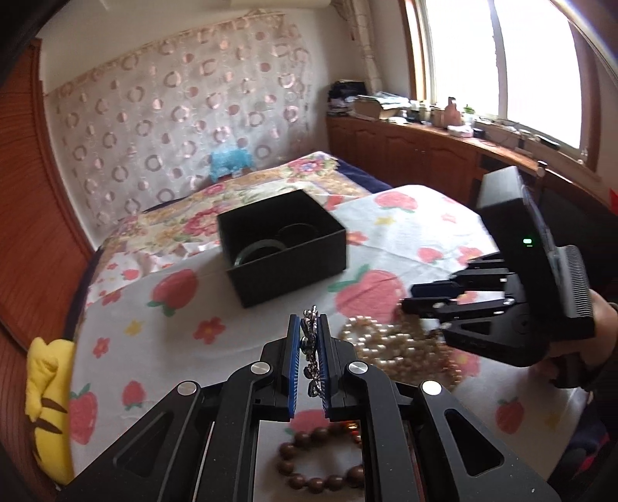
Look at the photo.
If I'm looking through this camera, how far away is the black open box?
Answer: ~1.0 feet.
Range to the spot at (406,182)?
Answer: ~5.0 feet.
